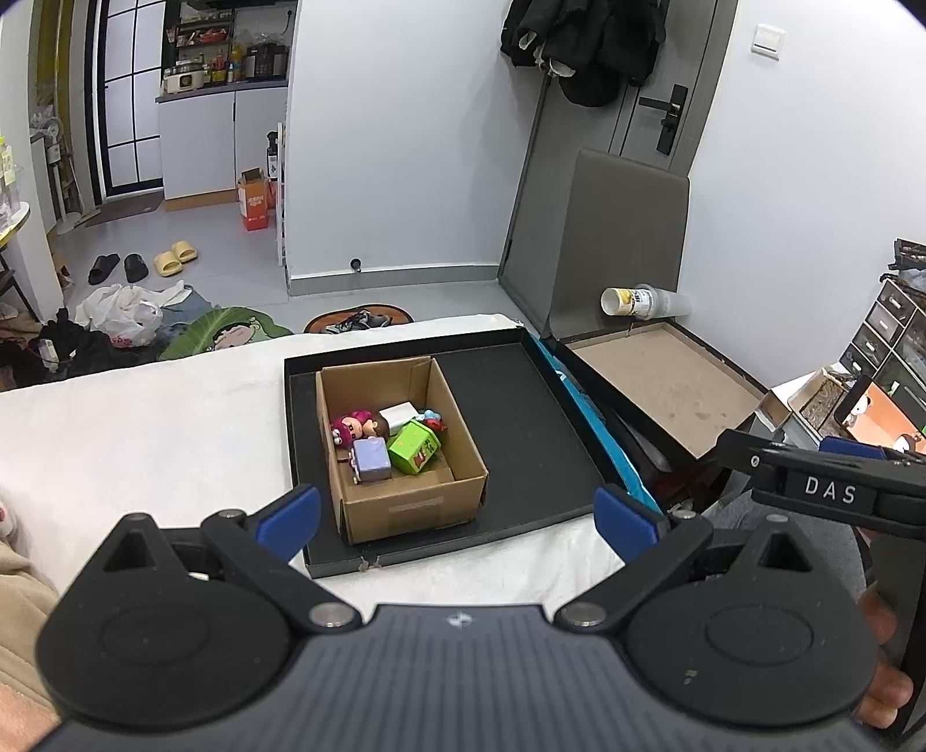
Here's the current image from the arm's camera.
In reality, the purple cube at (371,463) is 46 mm wide.
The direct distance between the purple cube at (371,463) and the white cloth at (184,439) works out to 282 mm.
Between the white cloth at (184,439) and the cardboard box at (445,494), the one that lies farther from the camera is the white cloth.
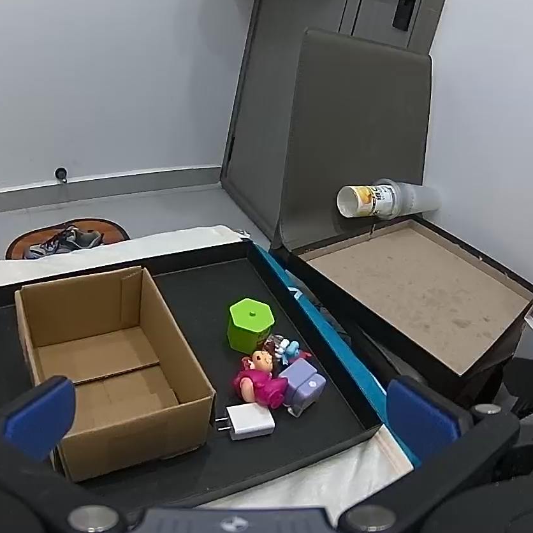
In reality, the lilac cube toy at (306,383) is 50 mm wide.
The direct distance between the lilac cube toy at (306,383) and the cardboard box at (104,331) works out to 254 mm.
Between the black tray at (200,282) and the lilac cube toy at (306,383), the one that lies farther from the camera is the black tray.
